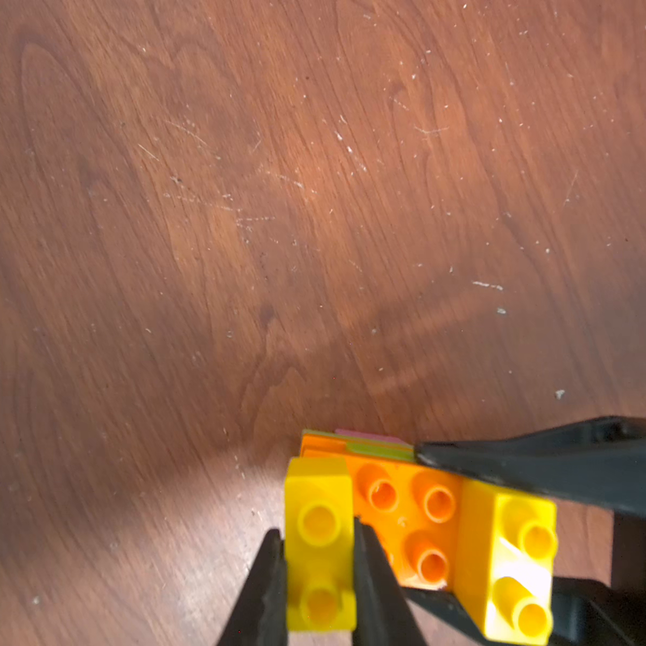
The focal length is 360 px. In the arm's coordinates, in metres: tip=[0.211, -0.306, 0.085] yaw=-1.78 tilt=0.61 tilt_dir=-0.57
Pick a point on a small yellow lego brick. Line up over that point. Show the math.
Small yellow lego brick: pixel (320, 499)
Spot straight below the gripper: (283, 467)
Offset right in the image ≈ -0.005 m, ignoring height (the point only appears right of the landing spot because of the viewpoint)
Offset up in the image ≈ 0.015 m, ignoring height (the point only appears below the landing spot because of the viewpoint)
Image right, in the arm's axes = (cos(yaw), sin(yaw)) = (cos(-1.78), sin(-1.78)) = (-0.208, -0.978)
Image up, in the arm's axes = (-sin(yaw), cos(yaw)) = (0.978, -0.208)
Move = offset right × image right + offset up × image up = -0.005 × (-0.208, -0.978) + 0.015 × (0.978, -0.208) = (0.016, 0.002) m
Goal = tip + move = (0.211, -0.306) + (0.016, 0.002) = (0.227, -0.304) m
Length of the move = √(0.016² + 0.002²) = 0.016 m
Lined up before the move (within 0.02 m)? 0.016 < 0.02, so yes
